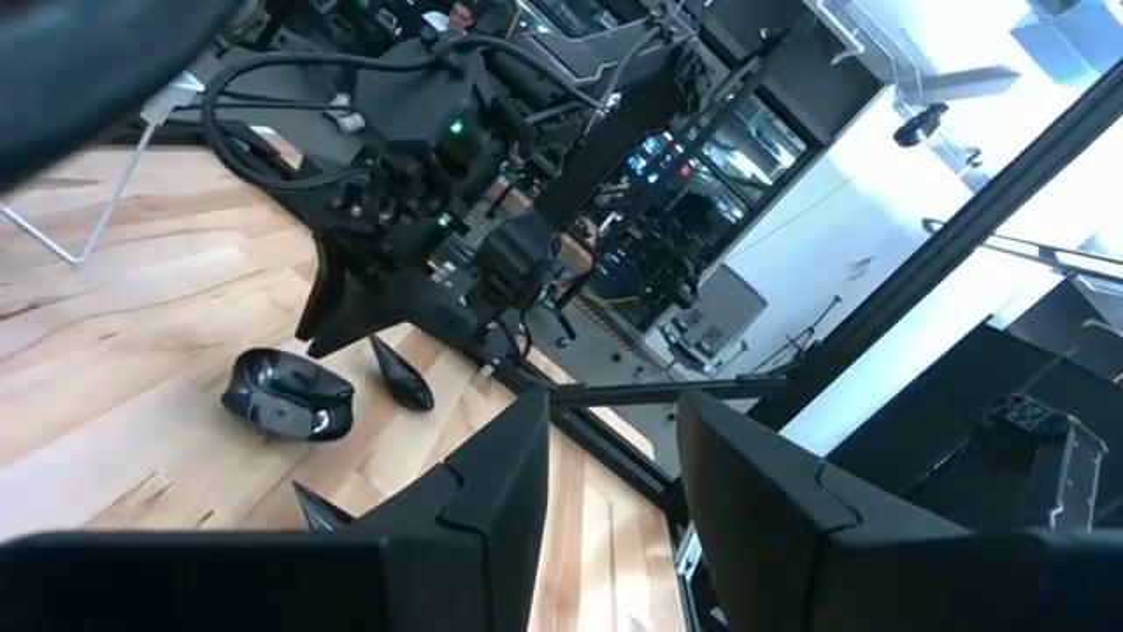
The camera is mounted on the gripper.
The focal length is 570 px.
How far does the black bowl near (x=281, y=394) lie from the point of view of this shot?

Estimated at 15.5 inches.

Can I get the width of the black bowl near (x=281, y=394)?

Probably around 3.4 inches.

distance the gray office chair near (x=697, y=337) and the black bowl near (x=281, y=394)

Estimated: 133.2 inches.

